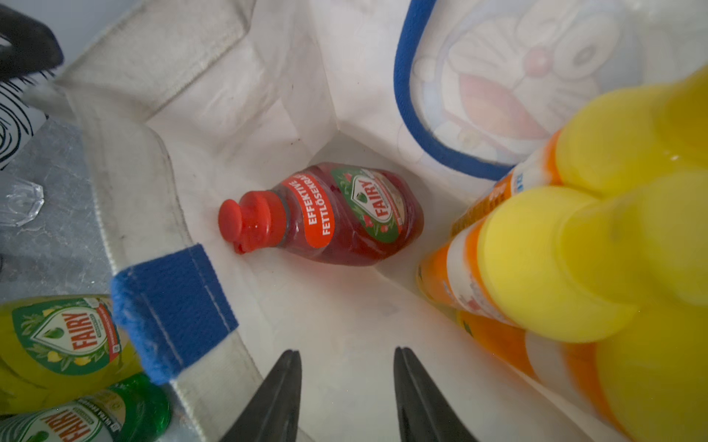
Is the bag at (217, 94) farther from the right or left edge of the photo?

right

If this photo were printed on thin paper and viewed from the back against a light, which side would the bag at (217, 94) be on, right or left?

right

